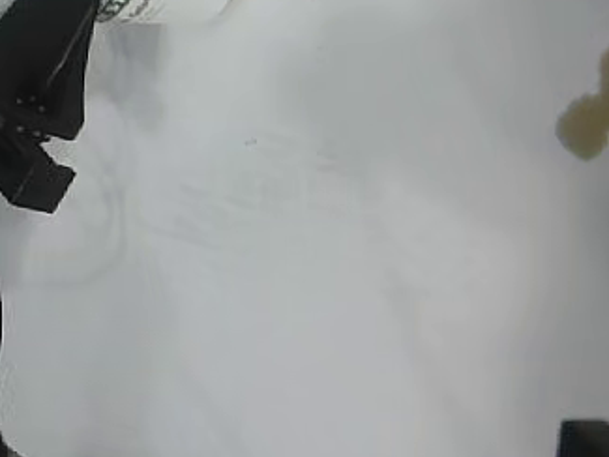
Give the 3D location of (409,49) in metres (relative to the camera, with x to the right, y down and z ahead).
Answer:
(0.039, -0.068, 0.367)

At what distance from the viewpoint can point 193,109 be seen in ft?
1.473

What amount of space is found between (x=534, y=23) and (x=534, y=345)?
0.111 m

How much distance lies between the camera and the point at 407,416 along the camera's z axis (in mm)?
377

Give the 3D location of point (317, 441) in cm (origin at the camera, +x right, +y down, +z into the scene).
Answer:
(0.6, 9.1, 40.8)

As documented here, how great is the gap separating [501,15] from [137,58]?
0.660 ft

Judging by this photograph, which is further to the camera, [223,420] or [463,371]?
[223,420]

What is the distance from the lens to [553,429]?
1.104 feet

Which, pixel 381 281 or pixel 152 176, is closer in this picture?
pixel 381 281

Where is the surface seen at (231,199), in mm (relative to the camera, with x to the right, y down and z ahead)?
(-33, -13, 435)

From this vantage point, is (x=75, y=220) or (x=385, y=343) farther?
(x=75, y=220)

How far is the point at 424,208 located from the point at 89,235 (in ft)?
0.708

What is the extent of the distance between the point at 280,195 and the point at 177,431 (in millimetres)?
137

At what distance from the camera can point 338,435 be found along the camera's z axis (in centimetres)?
40.0

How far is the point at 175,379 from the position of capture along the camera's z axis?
467 millimetres

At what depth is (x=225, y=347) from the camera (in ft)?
1.452

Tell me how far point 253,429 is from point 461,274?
0.134 m

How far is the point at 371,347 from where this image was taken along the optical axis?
0.386 metres

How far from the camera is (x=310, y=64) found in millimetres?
400

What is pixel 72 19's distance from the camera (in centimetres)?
34.3

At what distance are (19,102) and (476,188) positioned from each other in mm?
169
